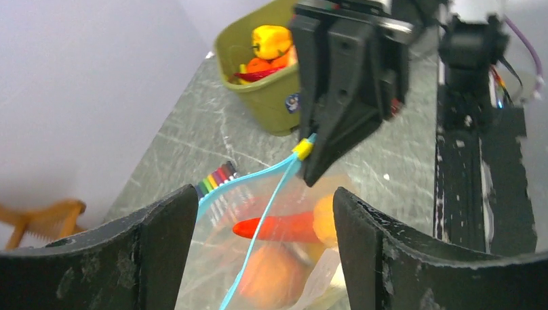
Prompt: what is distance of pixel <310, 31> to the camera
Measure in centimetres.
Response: 17.8 cm.

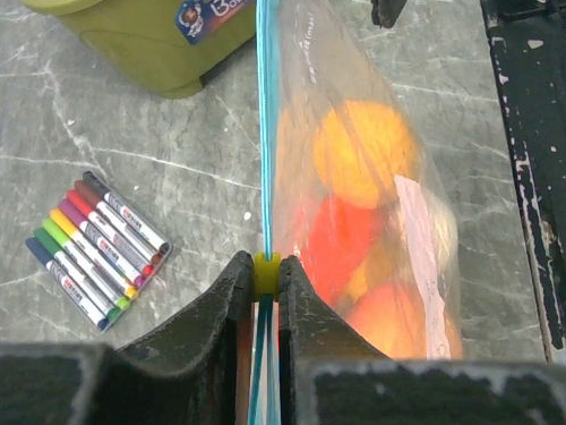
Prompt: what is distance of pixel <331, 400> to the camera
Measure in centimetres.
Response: 3.7 cm.

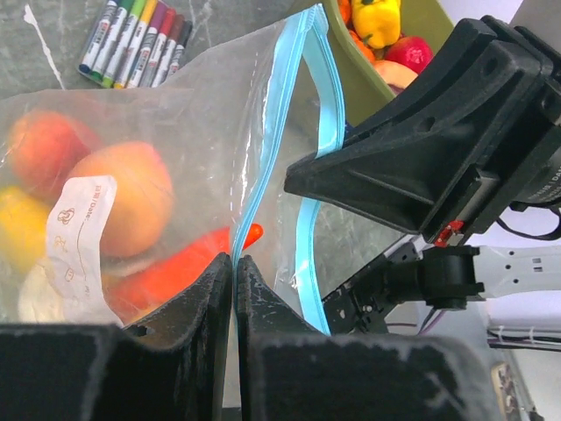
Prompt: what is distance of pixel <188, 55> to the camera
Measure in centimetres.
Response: 47.2 cm.

